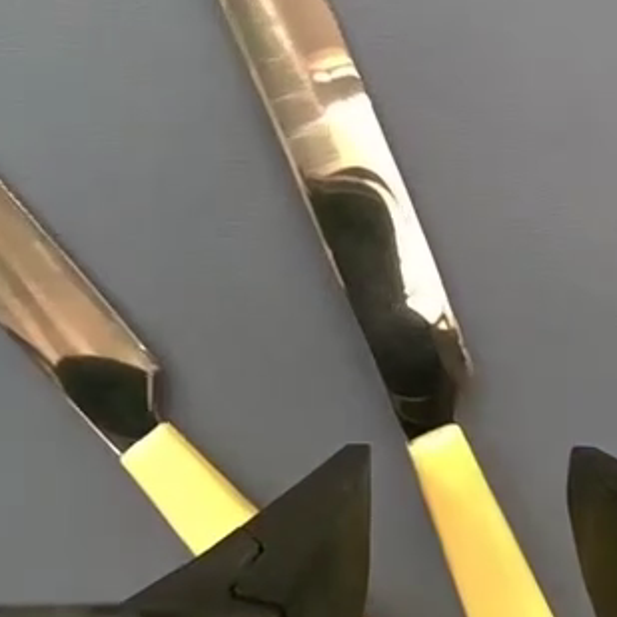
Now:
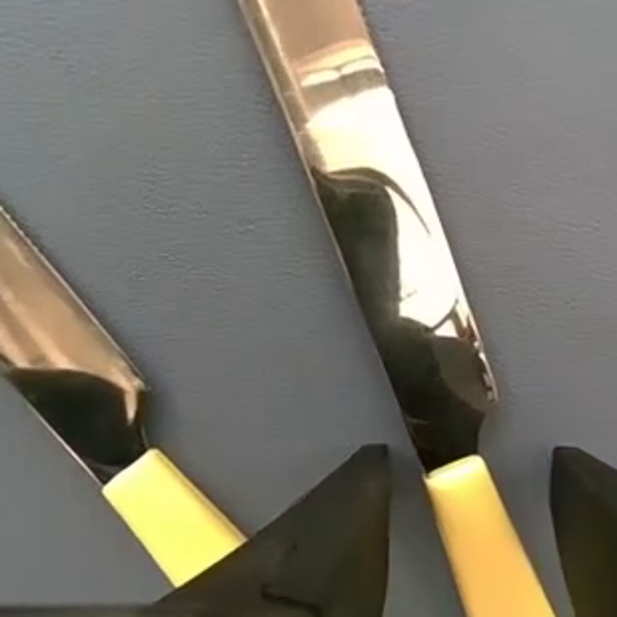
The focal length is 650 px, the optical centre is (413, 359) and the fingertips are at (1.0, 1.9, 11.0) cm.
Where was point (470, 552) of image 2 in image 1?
[454, 522]
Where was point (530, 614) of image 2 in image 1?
[519, 593]
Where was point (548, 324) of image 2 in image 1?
[520, 302]
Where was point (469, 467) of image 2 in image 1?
[448, 436]
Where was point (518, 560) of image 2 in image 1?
[502, 532]
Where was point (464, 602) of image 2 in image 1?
[452, 575]
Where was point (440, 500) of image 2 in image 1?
[423, 467]
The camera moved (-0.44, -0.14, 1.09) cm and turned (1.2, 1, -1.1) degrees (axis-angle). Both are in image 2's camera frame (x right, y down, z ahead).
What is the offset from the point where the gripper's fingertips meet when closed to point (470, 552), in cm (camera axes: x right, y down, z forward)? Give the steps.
In image 1: (454, 522)
Lens distortion: small
Corrected for the turn = (454, 522) rotated by (-1.2, -1, 1.1) degrees = (440, 537)
Disparity in x = 440 - 470 = -30 px
Pixels from centre = 440 - 413 = 27 px
Depth = (focal length * move right - pixels from centre * move ahead) / disparity = (650 * (-0.44) - 27 * 1.09) / (-30) = (-286 - 29.43) / (-30) = -315.43 / (-30) = 10.5 cm
Right of the camera = (x - centre x) * depth / focal length = (470 - 413) * 10.5 / 650 = 0.9 cm
Down from the camera = (y - centre y) * depth / focal length = (552 - 359) * 10.5 / 650 = 3.1 cm
From the fingertips = (right, down, depth) - fingertips = (0.9, 3.1, 10.5) - (1.0, 1.9, 11.0) = (-0.1, 1.2, -0.5) cm
Between the fingers? yes
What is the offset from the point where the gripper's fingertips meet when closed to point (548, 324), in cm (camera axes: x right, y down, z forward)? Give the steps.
In image 1: (520, 302)
Lens distortion: small
Corrected for the turn = (520, 302) rotated by (-1.2, -1, 1.1) degrees = (509, 318)
Disparity in x = 509 - 548 = -39 px
Pixels from centre = 509 - 413 = 96 px
Depth = (focal length * move right - pixels from centre * move ahead) / disparity = (650 * (-0.44) - 96 * 1.09) / (-39) = (-286 - 104.64) / (-39) = -390.64 / (-39) = 10.0 cm
Right of the camera = (x - centre x) * depth / focal length = (548 - 413) * 10.0 / 650 = 2.1 cm
Down from the camera = (y - centre y) * depth / focal length = (324 - 359) * 10.0 / 650 = -0.5 cm
From the fingertips = (right, down, depth) - fingertips = (2.1, -0.5, 10.0) - (1.0, 1.9, 11.0) = (1.1, -2.4, -1.0) cm
Between the fingers? no
